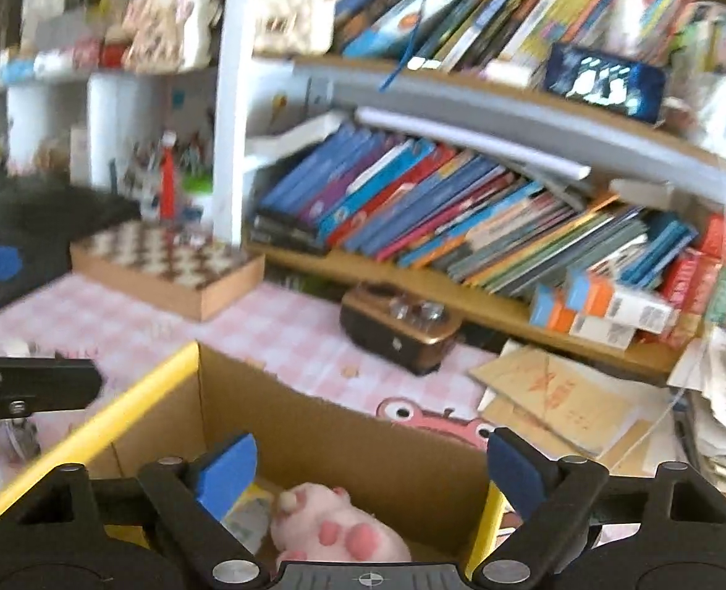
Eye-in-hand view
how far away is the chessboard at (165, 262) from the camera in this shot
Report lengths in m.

0.585

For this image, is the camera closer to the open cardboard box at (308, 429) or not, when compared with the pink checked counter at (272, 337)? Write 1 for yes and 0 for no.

1

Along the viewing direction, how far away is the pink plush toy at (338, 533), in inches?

9.6

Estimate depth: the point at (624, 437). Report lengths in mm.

436

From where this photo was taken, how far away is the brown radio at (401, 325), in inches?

19.9

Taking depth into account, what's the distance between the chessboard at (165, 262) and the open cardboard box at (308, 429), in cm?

38.9

